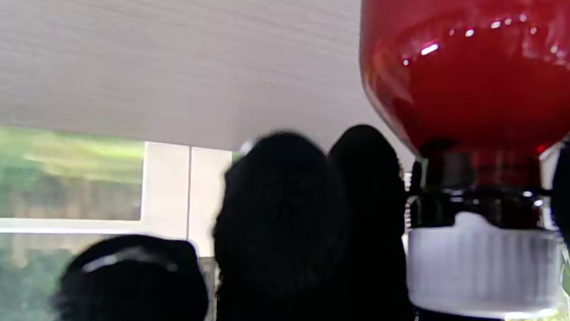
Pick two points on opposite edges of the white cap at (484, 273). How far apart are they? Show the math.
True size ≈ 1.8 cm
Endpoints: (482, 316), (487, 222)
Apparent size = sqrt((487 - 482)^2 + (316 - 222)^2) = 94 px
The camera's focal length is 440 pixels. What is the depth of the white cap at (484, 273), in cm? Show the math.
Depth = focal length * true size / apparent size = 440 * 1.8 / 94 = 8.4 cm
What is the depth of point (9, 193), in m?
0.378
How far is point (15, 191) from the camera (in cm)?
38.0
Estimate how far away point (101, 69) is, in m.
0.287
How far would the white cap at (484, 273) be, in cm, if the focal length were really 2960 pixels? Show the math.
Depth = focal length * true size / apparent size = 2960 * 1.8 / 94 = 56.7 cm
